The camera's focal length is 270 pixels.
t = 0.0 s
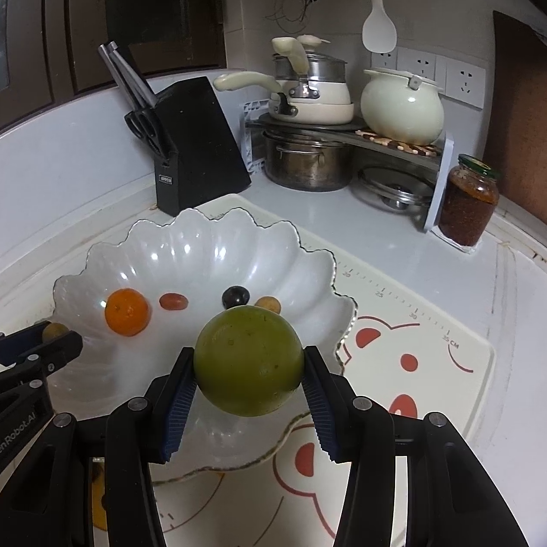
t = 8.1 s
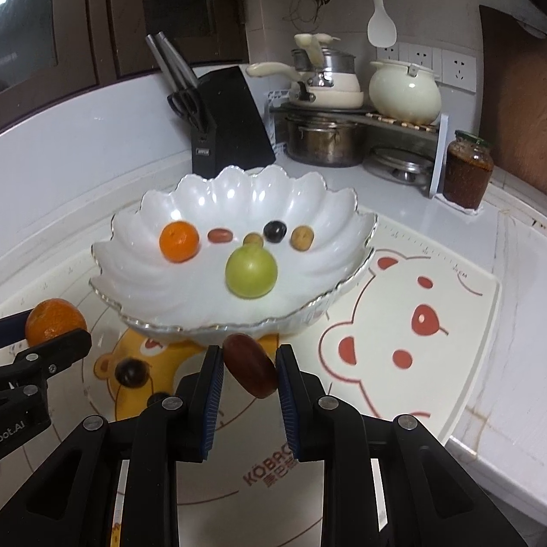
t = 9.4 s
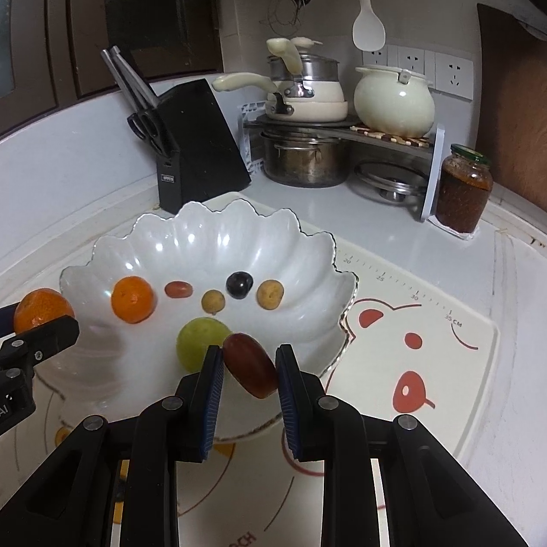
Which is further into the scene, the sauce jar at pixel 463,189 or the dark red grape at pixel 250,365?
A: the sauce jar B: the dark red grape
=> A: the sauce jar
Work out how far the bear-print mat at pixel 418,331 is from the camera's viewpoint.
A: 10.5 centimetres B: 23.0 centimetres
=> B: 23.0 centimetres
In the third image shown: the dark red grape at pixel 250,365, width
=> 1.8 centimetres
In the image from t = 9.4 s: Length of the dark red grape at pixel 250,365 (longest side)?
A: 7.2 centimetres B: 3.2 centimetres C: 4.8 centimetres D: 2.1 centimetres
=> B: 3.2 centimetres
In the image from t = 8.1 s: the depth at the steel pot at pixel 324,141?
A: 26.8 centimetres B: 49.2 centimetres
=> B: 49.2 centimetres
